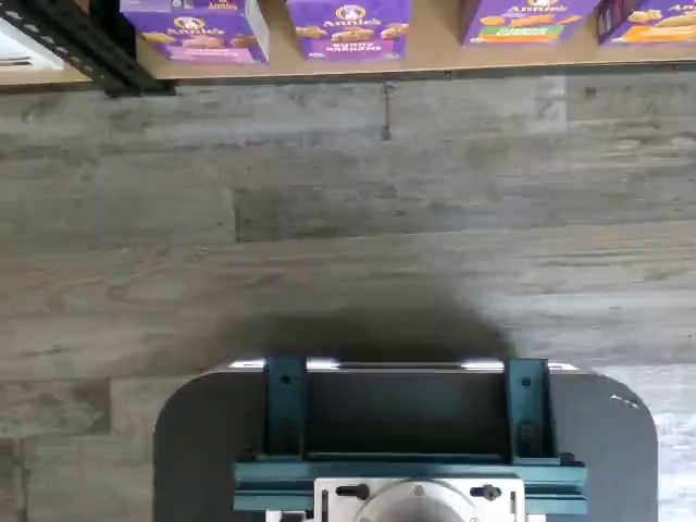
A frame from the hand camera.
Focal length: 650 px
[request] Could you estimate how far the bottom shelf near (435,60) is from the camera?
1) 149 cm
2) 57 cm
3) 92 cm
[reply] 3)
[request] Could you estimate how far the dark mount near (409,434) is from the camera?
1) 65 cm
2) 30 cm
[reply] 1)
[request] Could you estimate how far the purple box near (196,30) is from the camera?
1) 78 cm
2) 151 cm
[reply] 1)
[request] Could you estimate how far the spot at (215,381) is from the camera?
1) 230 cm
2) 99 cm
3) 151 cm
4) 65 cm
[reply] 4)
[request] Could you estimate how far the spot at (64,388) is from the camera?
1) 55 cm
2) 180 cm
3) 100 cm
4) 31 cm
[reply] 3)
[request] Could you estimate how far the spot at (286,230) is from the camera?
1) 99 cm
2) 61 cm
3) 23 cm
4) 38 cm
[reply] 1)
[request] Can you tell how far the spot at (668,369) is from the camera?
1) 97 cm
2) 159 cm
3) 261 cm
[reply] 1)
